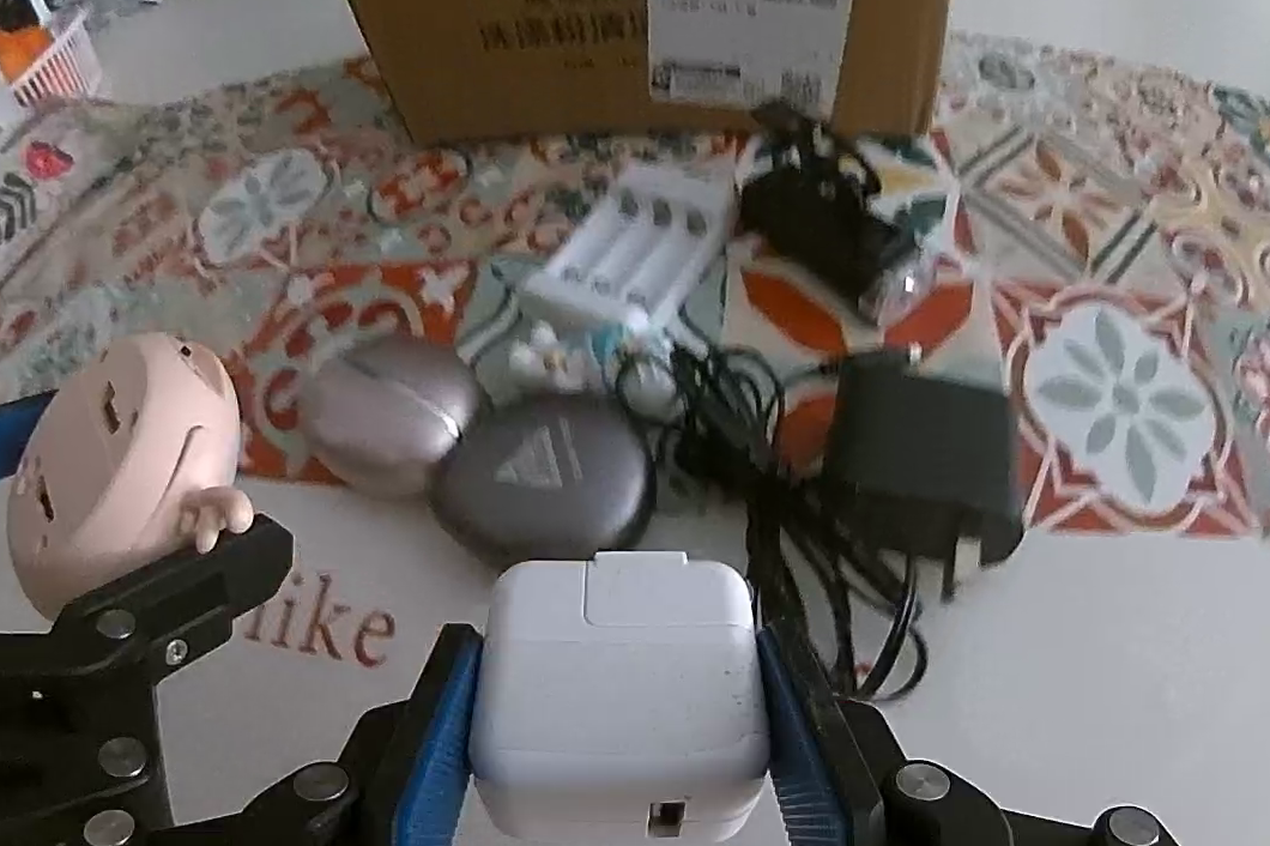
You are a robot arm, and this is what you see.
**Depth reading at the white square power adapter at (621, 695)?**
about 100 mm

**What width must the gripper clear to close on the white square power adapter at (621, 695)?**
about 41 mm

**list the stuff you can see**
A white charger block, a pink rounded gadget, two smooth rounded cases, a black power adapter with cables, a white four-slot battery charger, some small white and teal pieces, a black item with a clear part, a cardboard box and a white basket.

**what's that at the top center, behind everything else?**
It's a brown cardboard box with a white label on it.

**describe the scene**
A robot gripper with blue pads is working over a surface with a colorful floral tile pattern, and a second arm reaches in from the left. Small electronics and a tangle of black cable are spread out in front of it. The far edge of the surface is a bit blurry.

